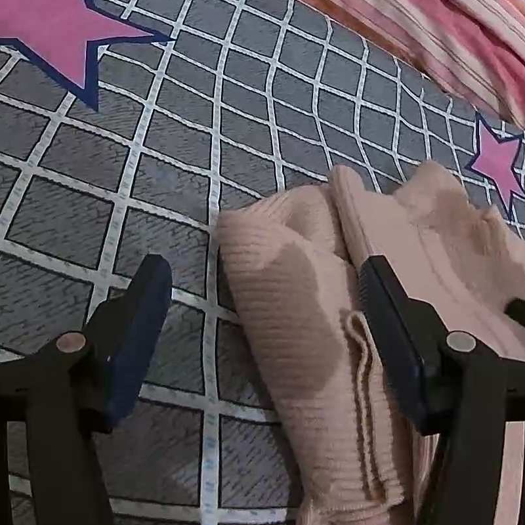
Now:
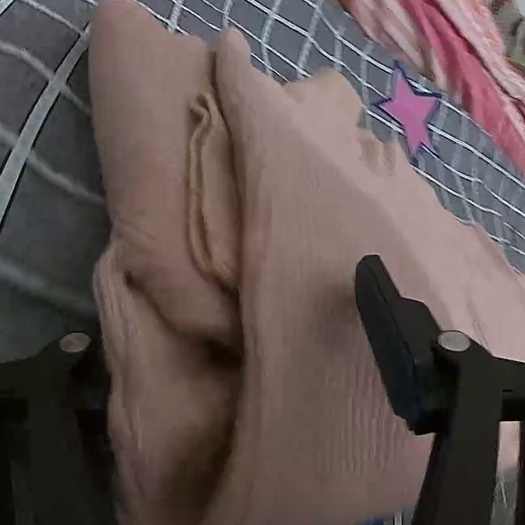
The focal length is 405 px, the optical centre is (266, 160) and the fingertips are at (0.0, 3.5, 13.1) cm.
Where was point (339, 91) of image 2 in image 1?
[441, 183]
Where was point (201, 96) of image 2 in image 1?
[355, 318]
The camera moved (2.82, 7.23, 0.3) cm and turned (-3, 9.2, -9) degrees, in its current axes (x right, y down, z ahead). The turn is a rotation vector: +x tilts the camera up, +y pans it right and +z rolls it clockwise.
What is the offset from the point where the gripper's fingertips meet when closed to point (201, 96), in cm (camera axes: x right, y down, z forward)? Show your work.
In image 1: (355, 318)
Lens distortion: large, but it has little effect on this depth
With the camera's turn undone = (355, 318) rotated by (3, -9.2, 9) degrees = (265, 298)
Disparity in y = 298 − 96 = 202 px
Pixels from centre = 298 − 160 = 138 px
Depth = (focal length × move down − pixels from centre × move ahead) ÷ disparity = (405 × 7.23 − 138 × 0.3) ÷ 202 = (2928.15 − 41.4) ÷ 202 = 2886.75 ÷ 202 = 14.3 cm
Right of the camera = (x − centre x) × depth ÷ focal length = (201 − 266) × 14.3 ÷ 405 = -2.3 cm
Down from the camera = (y − centre y) × depth ÷ focal length = (96 − 160) × 14.3 ÷ 405 = -2.3 cm
From the fingertips = (right, down, depth) − fingertips = (-2.3, -2.3, 14.3) − (0.0, 3.5, 13.1) = (-2.3, -5.8, 1.2) cm
Is that point where the fingertips would close? no
